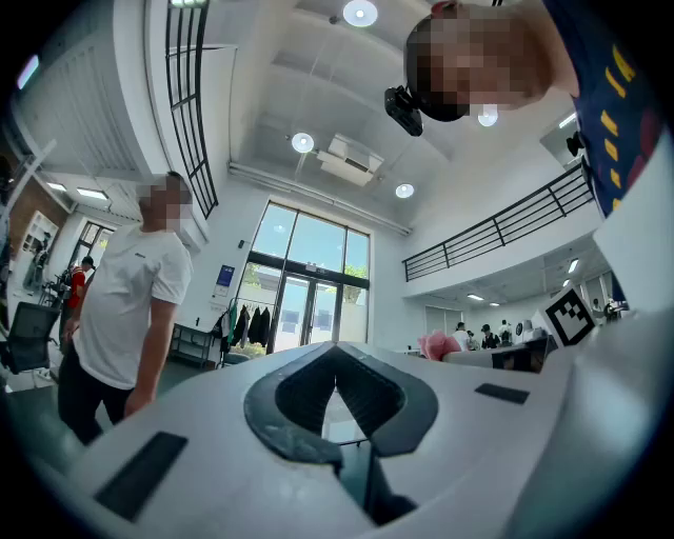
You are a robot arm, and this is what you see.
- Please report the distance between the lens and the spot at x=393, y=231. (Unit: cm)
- About 617.2 cm from the camera.
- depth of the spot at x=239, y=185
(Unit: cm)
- It's about 405.9 cm away.
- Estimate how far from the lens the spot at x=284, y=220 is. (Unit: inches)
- Approximately 184.2 in.
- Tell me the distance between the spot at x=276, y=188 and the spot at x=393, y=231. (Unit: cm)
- ~460.3 cm
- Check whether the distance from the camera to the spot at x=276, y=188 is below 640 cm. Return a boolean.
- true
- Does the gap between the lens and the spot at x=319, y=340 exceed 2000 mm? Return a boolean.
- true
